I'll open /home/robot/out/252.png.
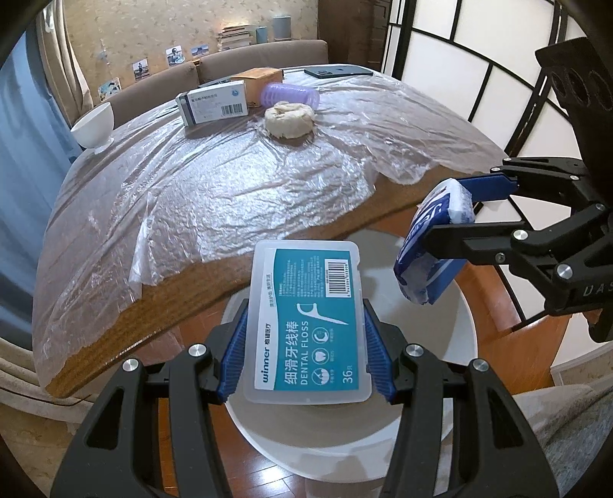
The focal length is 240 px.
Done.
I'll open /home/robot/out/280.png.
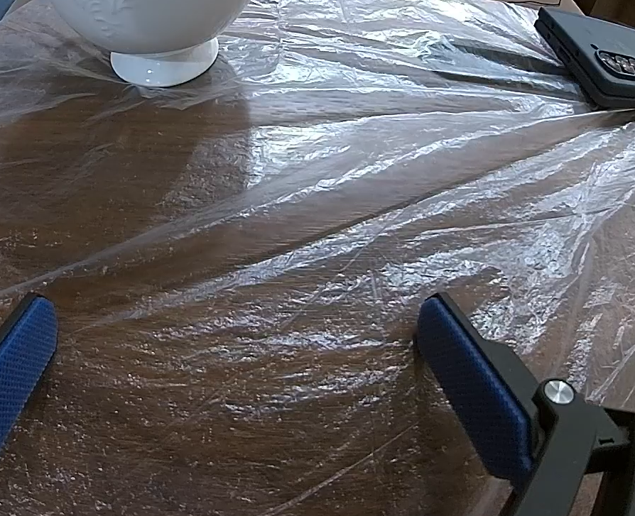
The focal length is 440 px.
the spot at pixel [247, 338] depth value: 10.7 cm
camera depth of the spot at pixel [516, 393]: 7.8 cm
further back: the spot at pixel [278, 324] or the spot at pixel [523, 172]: The spot at pixel [523, 172]
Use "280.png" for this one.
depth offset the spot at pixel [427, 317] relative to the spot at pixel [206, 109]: -2.7 cm
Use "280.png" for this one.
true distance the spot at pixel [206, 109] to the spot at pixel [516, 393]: 12.4 cm
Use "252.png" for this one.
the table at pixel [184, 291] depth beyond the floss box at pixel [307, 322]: 4.2 cm
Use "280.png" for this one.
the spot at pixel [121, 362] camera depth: 9.8 cm
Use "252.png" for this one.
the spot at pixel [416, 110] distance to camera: 27.6 cm
